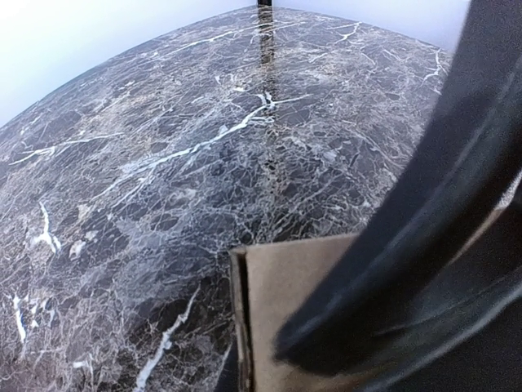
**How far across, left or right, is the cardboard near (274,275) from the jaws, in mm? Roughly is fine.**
Right by 2 mm.

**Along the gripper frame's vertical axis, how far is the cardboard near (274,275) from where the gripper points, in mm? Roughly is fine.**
Up by 49 mm.

